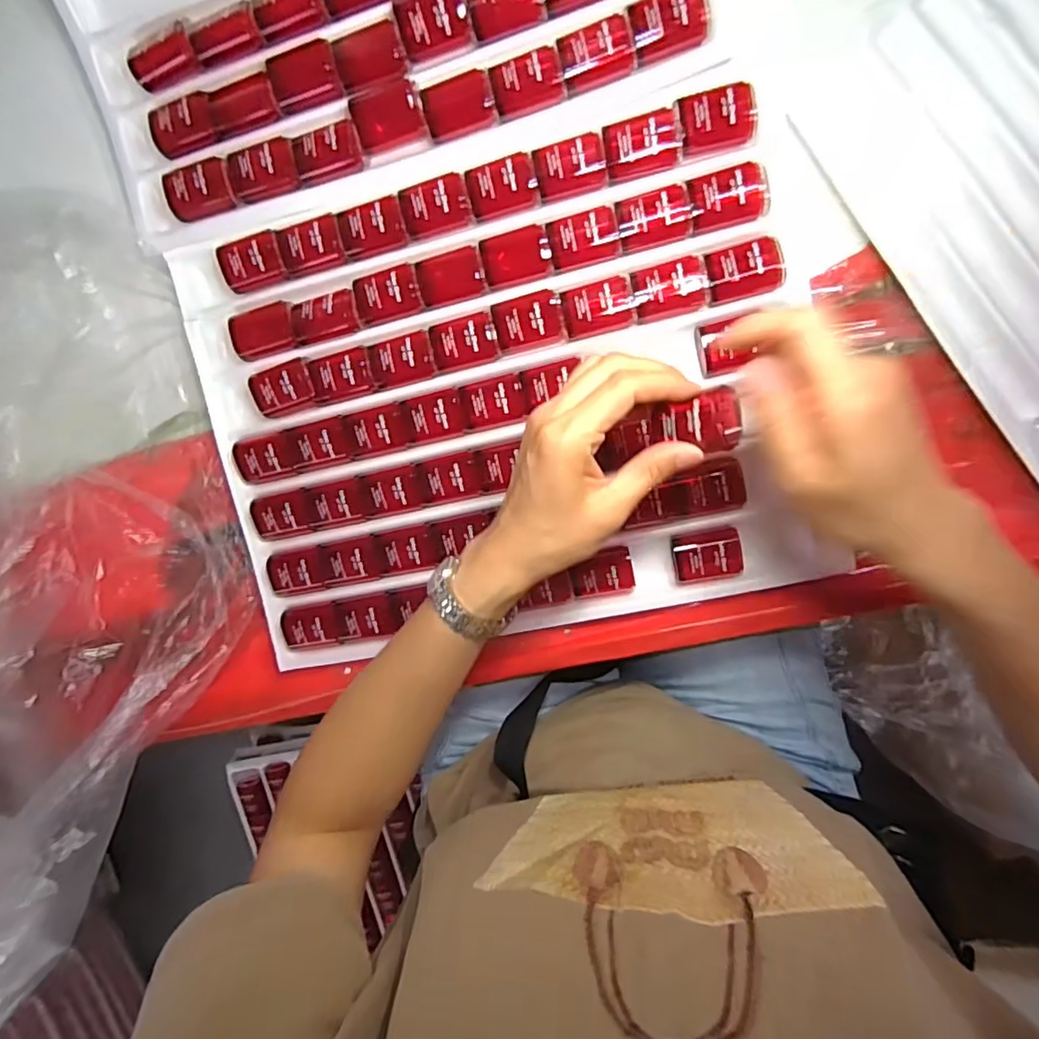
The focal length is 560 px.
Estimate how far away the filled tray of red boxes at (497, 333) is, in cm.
36.4
